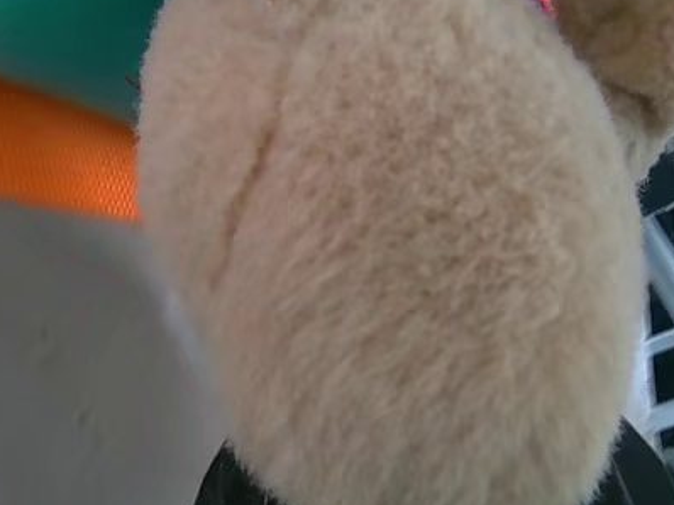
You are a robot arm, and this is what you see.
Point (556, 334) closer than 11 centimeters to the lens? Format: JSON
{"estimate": true}

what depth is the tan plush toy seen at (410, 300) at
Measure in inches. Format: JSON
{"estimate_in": 2}

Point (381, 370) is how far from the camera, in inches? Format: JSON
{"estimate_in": 2}

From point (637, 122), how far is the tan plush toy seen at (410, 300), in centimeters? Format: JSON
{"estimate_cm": 4}

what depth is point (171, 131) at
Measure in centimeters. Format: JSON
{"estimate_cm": 6}

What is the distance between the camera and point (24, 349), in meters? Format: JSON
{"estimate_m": 0.10}

